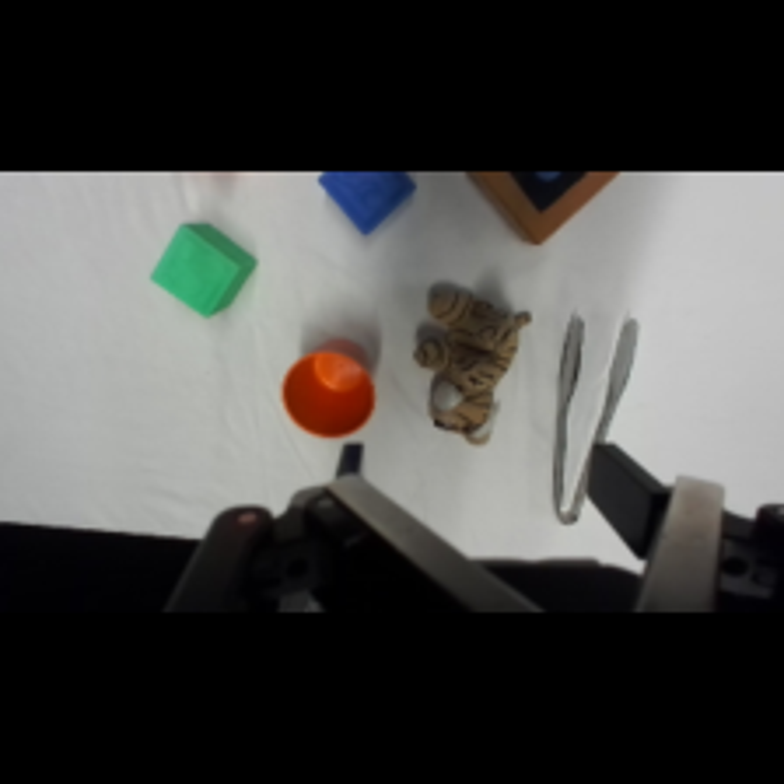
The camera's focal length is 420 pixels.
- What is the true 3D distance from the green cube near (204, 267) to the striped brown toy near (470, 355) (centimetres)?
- 24.3 centimetres
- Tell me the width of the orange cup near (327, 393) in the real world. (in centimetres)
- 8.9 centimetres
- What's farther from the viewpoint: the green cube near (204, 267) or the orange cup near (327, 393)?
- the orange cup
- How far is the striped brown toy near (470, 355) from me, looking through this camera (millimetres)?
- 386 millimetres
